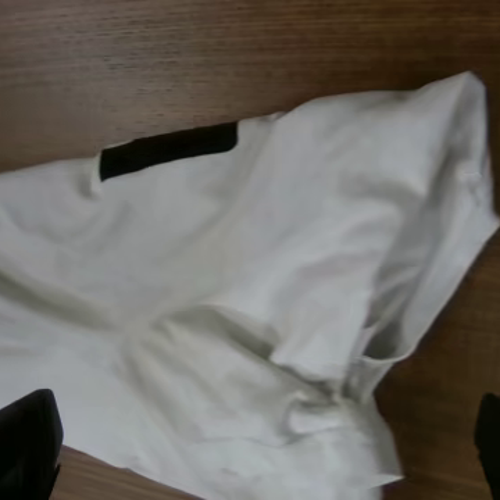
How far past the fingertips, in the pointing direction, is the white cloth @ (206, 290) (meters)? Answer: 0.15 m
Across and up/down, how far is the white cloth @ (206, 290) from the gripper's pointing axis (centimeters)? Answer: 4 cm to the left; 6 cm down
